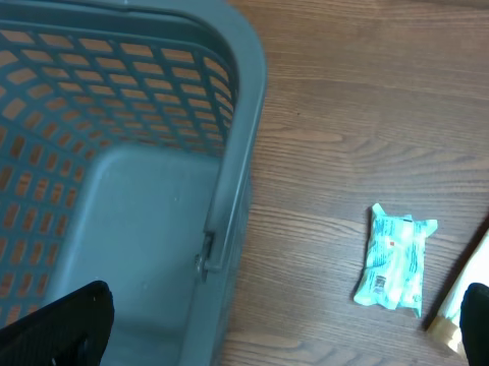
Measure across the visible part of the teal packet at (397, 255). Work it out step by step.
Actual size ≈ 11.4 cm
Edges: (387, 307), (405, 215)
Size in pixels = √((405 - 387)² + (307 - 215)²) = 94 px
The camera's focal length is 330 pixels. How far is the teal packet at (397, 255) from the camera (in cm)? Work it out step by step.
Depth = focal length · actual size / size in pixels = 330 · 11.4 / 94 = 40.0 cm
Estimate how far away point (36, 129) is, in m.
0.356
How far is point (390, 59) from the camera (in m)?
0.510
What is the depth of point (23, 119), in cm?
33.9
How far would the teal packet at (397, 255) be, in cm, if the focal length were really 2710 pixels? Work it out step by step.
Depth = focal length · actual size / size in pixels = 2710 · 11.4 / 94 = 328.7 cm
